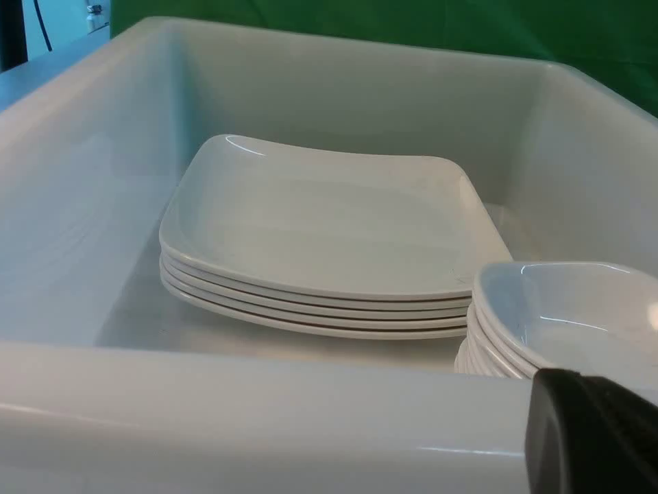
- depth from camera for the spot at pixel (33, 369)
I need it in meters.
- 0.145m
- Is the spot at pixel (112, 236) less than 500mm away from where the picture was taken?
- yes
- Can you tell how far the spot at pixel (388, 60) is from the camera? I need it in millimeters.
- 560mm
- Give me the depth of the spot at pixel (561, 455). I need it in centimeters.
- 9.3cm
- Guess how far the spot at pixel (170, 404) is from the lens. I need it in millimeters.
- 138mm
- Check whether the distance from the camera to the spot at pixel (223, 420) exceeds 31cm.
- no
